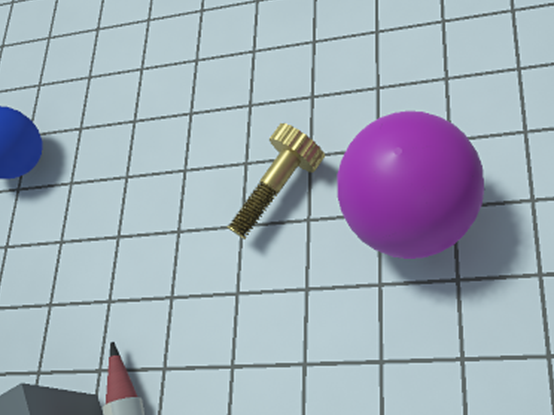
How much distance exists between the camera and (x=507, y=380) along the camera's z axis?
0.813 feet

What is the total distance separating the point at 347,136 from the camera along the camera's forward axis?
1.066 feet

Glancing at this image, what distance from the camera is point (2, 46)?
17.65 inches

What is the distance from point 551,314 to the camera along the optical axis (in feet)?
0.826

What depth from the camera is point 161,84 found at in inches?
15.16

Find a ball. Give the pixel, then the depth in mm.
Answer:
(410,185), 233 mm

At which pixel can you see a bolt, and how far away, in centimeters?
(277, 174), 30.7 centimeters

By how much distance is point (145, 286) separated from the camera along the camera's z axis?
1.090 ft

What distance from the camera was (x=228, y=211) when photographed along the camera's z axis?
1.090 feet
